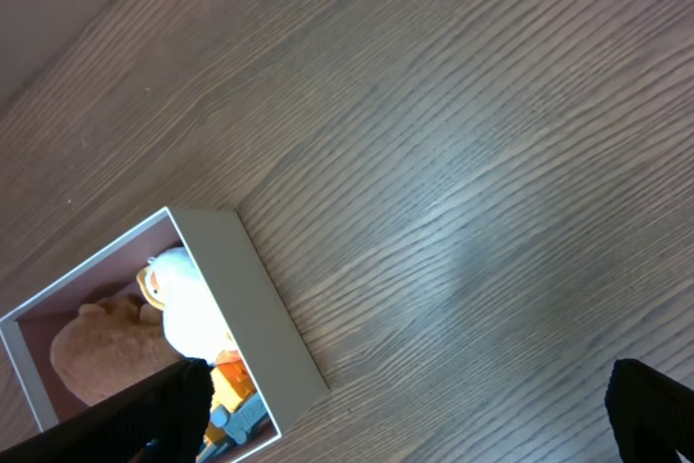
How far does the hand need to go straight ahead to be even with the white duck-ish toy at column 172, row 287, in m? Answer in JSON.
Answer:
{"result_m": 0.216}
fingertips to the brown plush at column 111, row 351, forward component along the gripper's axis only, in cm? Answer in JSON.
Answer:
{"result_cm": 19.2}
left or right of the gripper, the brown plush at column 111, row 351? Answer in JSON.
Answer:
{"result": "left"}
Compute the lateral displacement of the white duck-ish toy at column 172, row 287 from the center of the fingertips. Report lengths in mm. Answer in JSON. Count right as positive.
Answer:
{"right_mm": -189}
